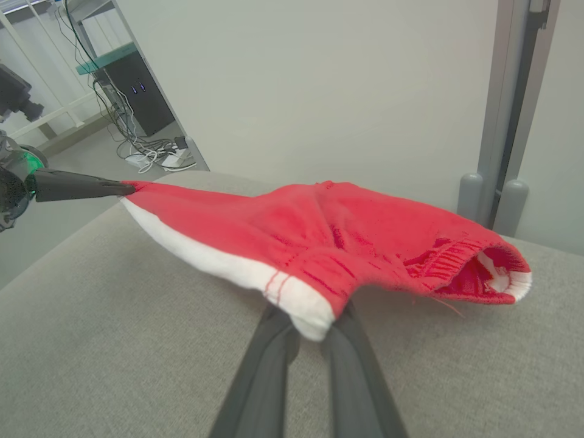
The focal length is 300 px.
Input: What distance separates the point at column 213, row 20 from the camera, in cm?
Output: 74.0 cm.
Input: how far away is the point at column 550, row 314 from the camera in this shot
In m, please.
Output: 0.207 m.
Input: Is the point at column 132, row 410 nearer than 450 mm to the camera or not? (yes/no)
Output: Yes.
